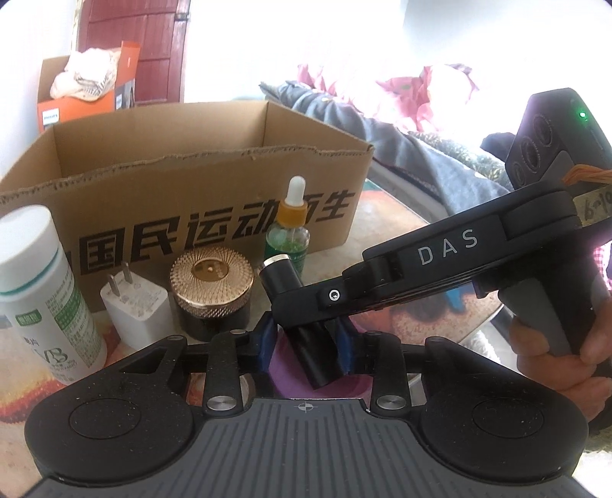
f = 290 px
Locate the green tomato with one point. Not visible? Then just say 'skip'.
skip
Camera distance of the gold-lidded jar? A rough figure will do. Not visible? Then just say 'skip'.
17 centimetres.
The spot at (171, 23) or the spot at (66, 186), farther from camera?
The spot at (171, 23).
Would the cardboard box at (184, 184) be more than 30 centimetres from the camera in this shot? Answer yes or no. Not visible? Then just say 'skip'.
No.
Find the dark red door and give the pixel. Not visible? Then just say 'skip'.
(153, 50)
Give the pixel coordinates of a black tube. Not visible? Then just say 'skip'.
(306, 337)
